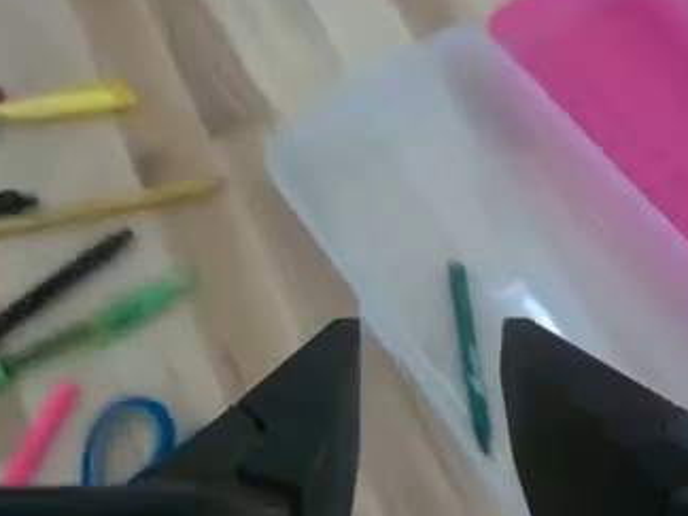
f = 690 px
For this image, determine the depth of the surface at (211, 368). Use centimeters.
~33.2 cm

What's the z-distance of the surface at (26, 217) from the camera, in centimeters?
~36.8 cm

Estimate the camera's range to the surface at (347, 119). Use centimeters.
~37.6 cm

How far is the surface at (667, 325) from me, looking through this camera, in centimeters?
~31.5 cm

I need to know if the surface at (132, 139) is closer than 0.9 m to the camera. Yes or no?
yes

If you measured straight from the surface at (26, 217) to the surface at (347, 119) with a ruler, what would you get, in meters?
~0.178 m

